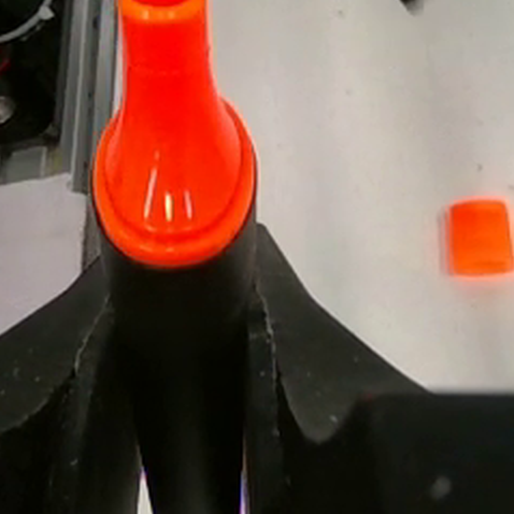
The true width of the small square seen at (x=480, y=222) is 27 mm.
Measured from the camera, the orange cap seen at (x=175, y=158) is 80 mm away.
